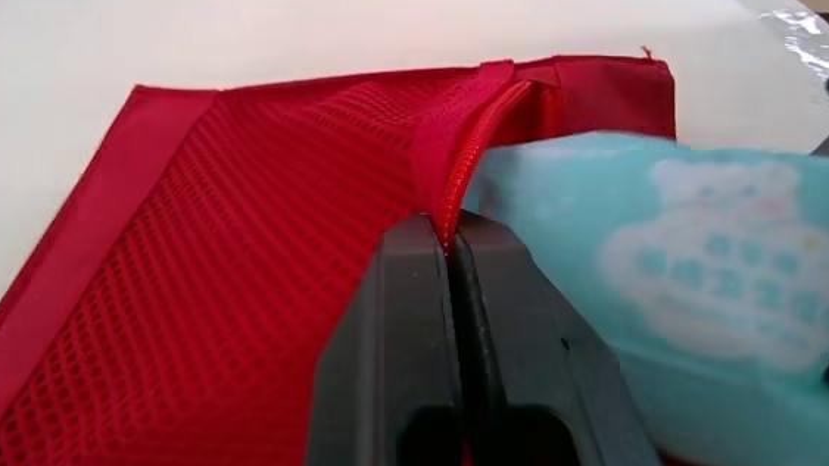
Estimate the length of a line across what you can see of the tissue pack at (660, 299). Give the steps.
Real span ≈ 5.0 cm
Edges: (660, 140), (660, 444)
Span in the image = 444 - 140 = 304 px
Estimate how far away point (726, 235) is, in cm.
8.6
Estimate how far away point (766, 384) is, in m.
0.079
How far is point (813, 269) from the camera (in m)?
0.081
